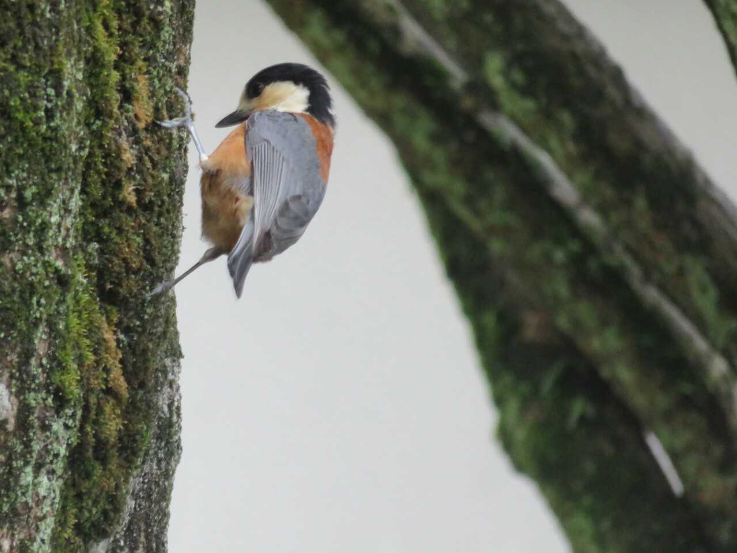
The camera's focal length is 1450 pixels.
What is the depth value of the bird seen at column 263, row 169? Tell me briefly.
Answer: The bird seen at column 263, row 169 has a depth from the camera of 25.6 in.
